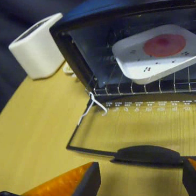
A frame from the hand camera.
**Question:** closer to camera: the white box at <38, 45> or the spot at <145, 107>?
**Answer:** The spot at <145, 107>

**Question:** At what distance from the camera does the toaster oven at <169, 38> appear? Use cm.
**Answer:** 30.1 centimeters

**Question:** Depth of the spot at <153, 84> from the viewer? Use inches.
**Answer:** 11.0 inches

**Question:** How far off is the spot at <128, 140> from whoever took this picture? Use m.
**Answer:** 0.279 meters

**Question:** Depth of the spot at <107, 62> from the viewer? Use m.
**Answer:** 0.362 meters

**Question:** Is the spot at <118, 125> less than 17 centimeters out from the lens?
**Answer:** No

